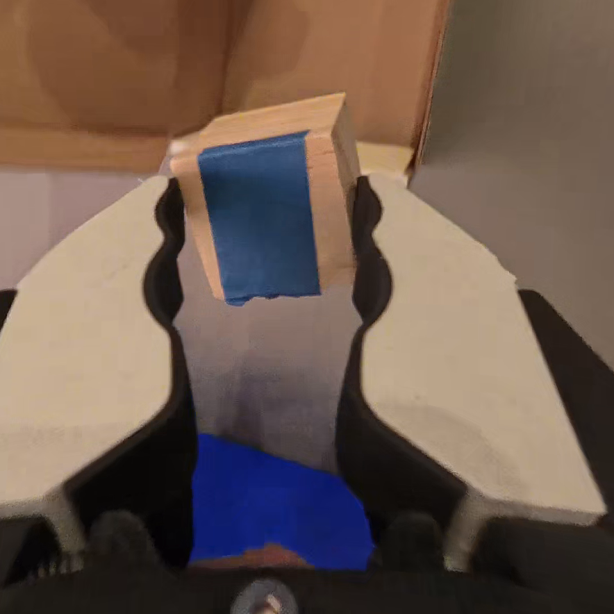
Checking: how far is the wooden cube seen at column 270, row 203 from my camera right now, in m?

~0.127m.

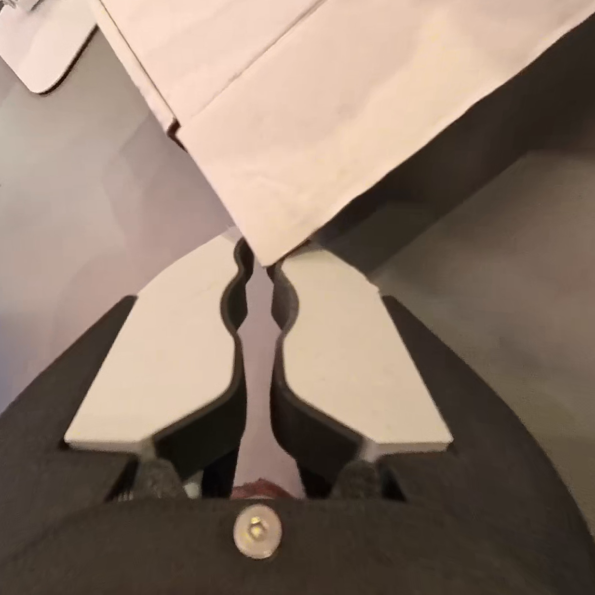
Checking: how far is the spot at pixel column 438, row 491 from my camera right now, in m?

~0.062m.

